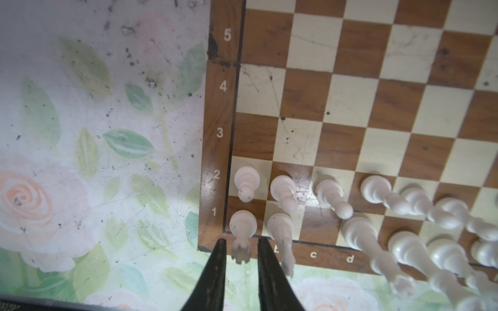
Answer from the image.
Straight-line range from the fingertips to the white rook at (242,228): 1.3 centimeters.
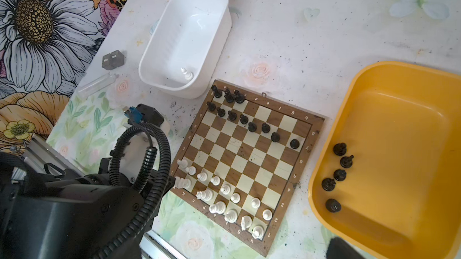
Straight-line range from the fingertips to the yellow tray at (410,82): 35.2 centimeters.
